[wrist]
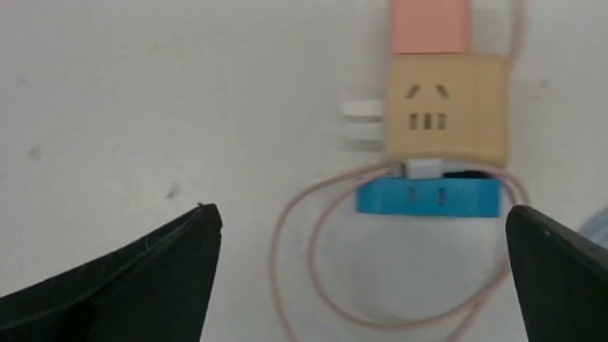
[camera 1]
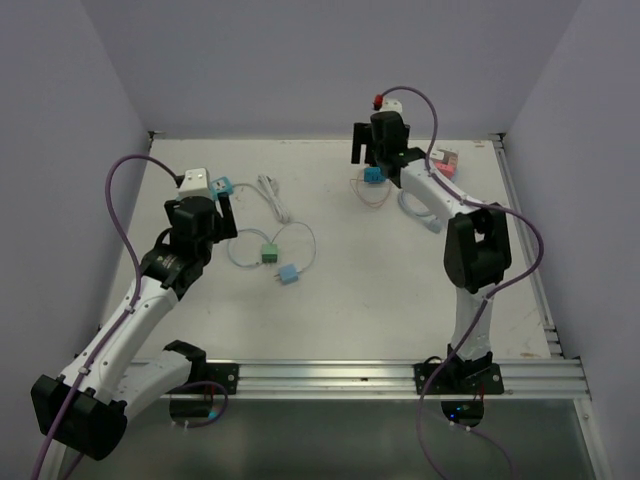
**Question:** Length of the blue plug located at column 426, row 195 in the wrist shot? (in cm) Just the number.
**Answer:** 6.2

